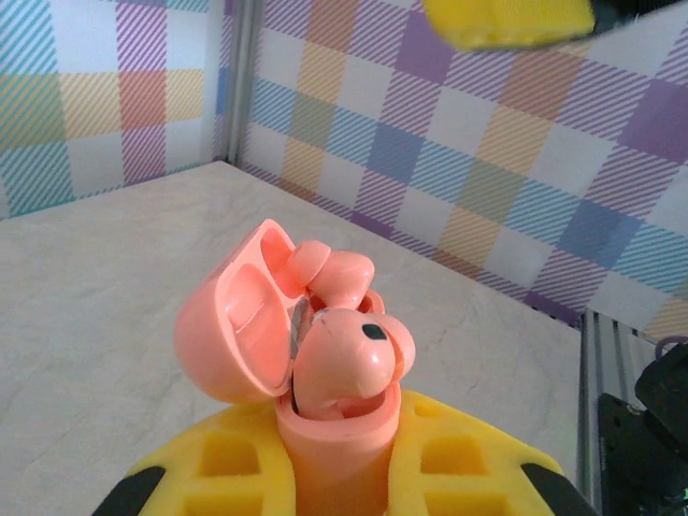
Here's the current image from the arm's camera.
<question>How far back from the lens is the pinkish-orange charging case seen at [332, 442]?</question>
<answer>2.5 inches.</answer>
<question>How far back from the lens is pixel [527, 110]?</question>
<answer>24.7 inches.</answer>
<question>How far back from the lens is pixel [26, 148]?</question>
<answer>21.1 inches.</answer>
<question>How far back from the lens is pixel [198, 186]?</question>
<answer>28.6 inches.</answer>
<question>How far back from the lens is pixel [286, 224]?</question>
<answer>27.1 inches.</answer>
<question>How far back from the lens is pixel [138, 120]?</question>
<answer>26.4 inches.</answer>
